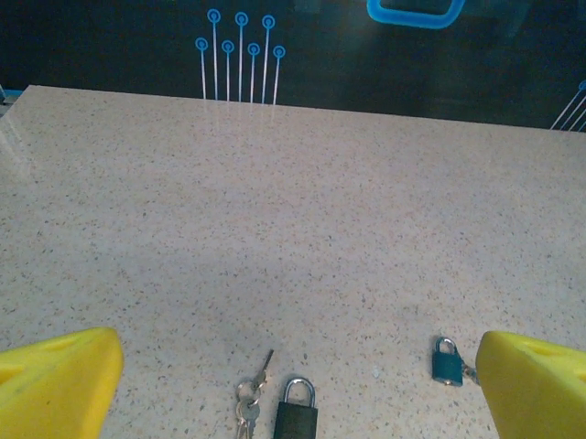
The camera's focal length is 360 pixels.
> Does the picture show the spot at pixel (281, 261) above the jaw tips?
yes
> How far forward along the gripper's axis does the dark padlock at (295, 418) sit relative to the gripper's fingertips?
10.7 cm
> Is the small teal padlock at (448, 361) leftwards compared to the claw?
no
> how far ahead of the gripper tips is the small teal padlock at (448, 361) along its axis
16.1 cm
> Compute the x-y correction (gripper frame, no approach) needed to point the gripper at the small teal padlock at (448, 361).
right by 13.6 cm / down by 18.7 cm
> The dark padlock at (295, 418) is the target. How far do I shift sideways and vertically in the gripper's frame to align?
left by 0.1 cm / down by 18.9 cm
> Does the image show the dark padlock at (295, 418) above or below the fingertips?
below
